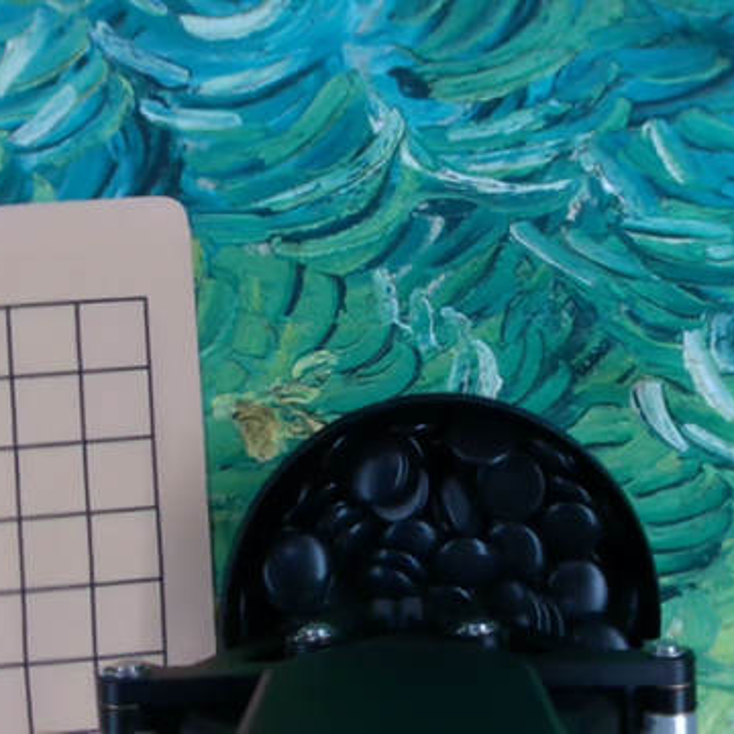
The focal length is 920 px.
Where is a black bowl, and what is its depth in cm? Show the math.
Position in the image: (465, 431)
Opposite edges: (243, 522), (636, 520)
Size in the image = sqrt((636 - 243)**2 + (522 - 520)**2) = 393 px
Physical size ~ 11.9 cm
Distance = focal length * physical size / size in the image = 920 * 11.9 / 393 = 27.9 cm
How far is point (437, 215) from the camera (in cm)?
32.6
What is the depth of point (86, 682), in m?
0.311
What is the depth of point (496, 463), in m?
0.283
